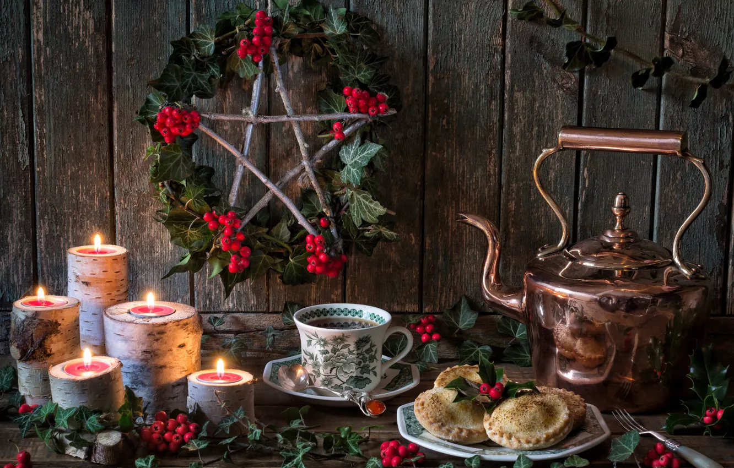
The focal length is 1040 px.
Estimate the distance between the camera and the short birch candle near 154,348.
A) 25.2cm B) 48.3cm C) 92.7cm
C)
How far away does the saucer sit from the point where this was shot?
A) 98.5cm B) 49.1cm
A)
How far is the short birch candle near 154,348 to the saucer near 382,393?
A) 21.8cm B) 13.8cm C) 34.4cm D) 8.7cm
A)
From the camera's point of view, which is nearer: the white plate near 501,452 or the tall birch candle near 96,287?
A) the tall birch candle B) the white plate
B)
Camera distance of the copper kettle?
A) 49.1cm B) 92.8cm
B)
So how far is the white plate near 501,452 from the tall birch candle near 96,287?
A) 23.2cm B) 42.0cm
B)
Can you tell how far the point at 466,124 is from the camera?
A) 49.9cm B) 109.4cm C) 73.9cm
B)
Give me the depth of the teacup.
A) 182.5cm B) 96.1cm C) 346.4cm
B)
